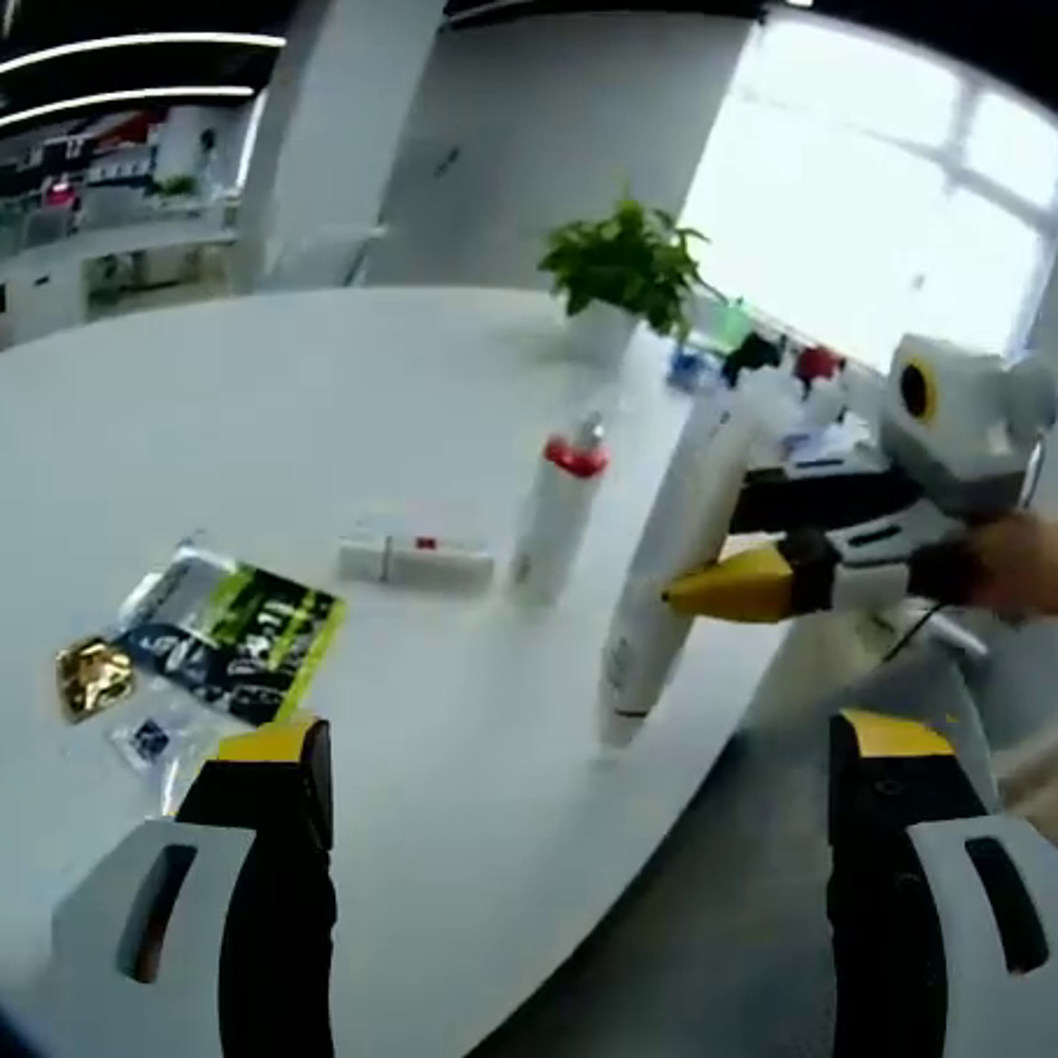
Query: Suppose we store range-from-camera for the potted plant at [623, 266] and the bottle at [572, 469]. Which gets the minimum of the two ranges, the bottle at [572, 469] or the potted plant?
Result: the bottle
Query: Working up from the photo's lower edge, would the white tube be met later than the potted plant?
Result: no
